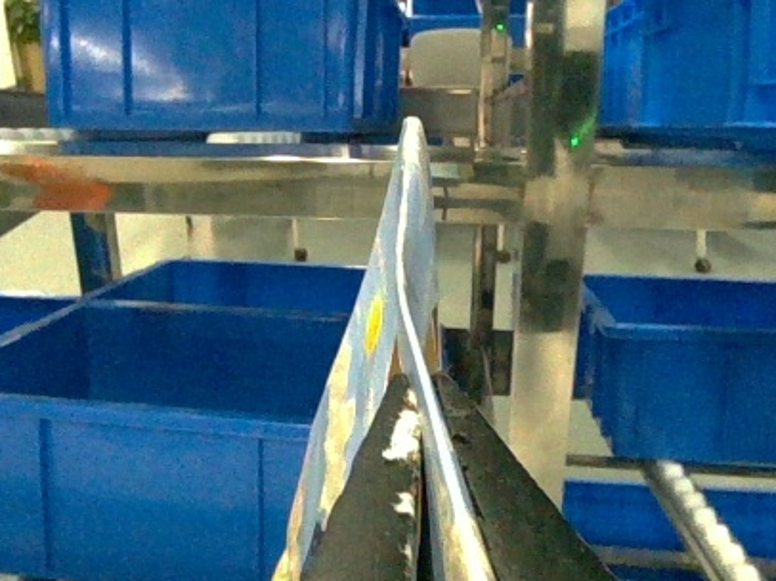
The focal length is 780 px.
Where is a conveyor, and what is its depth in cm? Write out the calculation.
Pixel: (713, 537)
Opposite edges: (708, 580), (745, 554)
Apparent size = sqrt((745 - 708)^2 + (580 - 554)^2) = 45 px
True size: about 4.4 cm
Distance from the camera = focal length * true size / apparent size = 780 * 4.4 / 45 = 76.3 cm
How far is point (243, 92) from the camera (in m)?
0.760
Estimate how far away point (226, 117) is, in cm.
76.4
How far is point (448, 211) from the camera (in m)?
0.466
